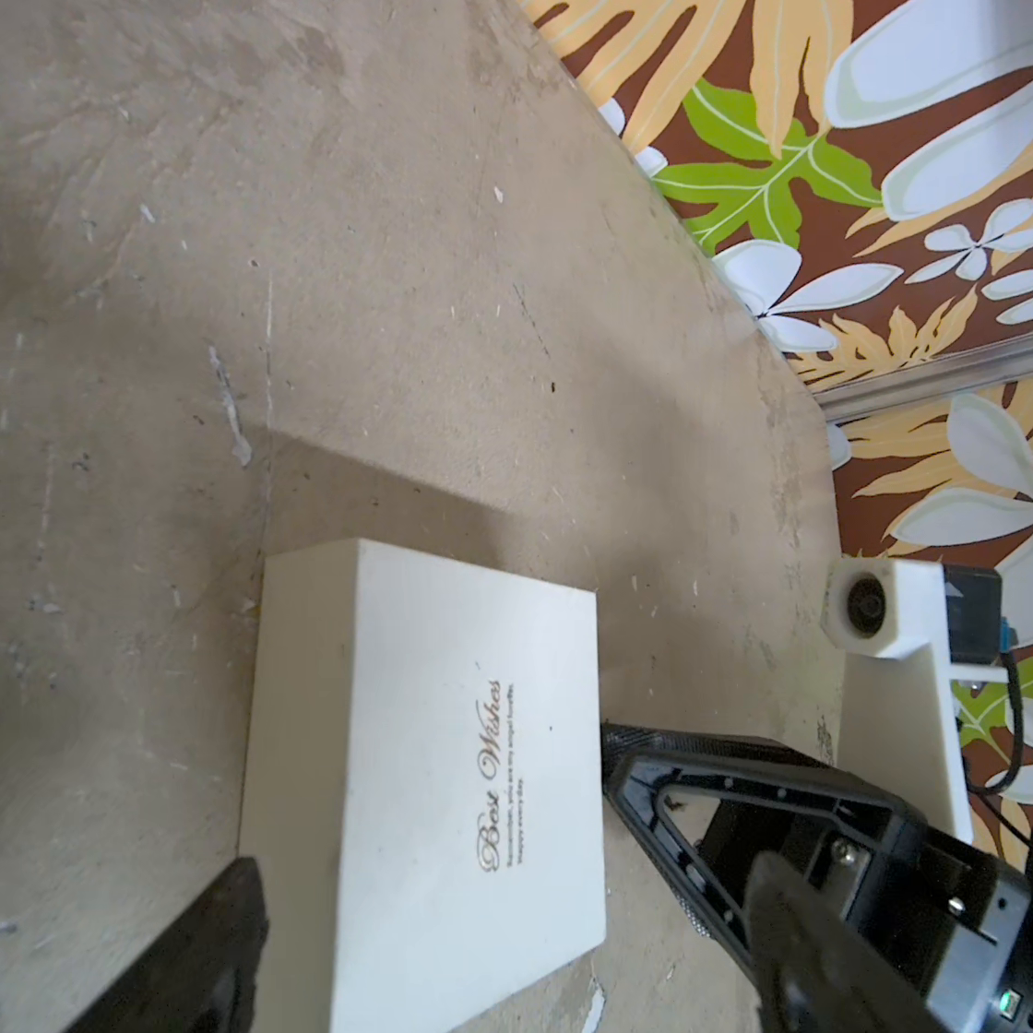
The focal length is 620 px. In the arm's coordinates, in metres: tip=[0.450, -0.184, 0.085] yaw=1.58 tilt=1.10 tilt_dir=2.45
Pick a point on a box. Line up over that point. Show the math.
Box: pixel (432, 767)
Going straight down, the gripper lands at: (370, 866)
Error right in the image ≈ 0.014 m
Error up in the image ≈ 0.016 m
Image right, in the arm's axes = (cos(yaw), sin(yaw)) = (cos(1.58), sin(1.58)) = (-0.009, 1.000)
Image up, in the arm's axes = (-sin(yaw), cos(yaw)) = (-1.000, -0.009)
Move = error right * image right + error up * image up = 0.014 * (-0.009, 1.000) + 0.016 * (-1.000, -0.009) = (-0.016, 0.014) m
Goal = tip + move = (0.450, -0.184) + (-0.016, 0.014) = (0.434, -0.170) m
Length of the move = sqrt((-0.016)^2 + 0.014^2) = 0.021 m
Lined up to begin with (within 0.02 m)? 0.021 >= 0.02, so no
